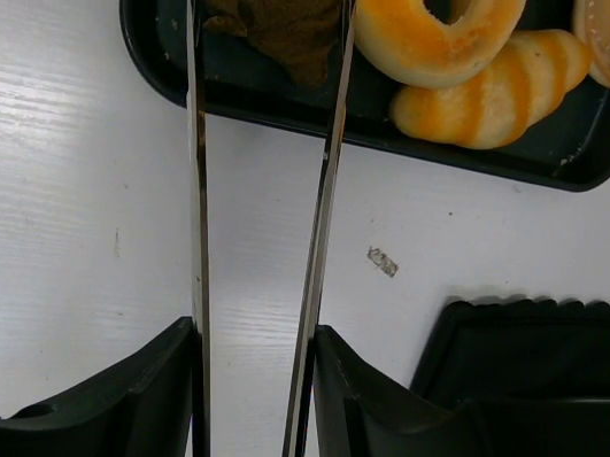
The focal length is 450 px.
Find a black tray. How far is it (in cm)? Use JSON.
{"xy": [577, 148], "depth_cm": 32.9}
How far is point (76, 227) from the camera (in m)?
0.24
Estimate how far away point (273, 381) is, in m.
0.33
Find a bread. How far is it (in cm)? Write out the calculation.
Location: (483, 114)
Edges: (413, 137), (588, 50)
Span in pixels = √((588 − 413)² + (137 − 50)²) = 195 px
Real span ≈ 11.9 cm
Depth = focal length × real span / span in pixels = 450 × 11.9 / 195 = 27.5 cm
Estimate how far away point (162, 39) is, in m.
0.22
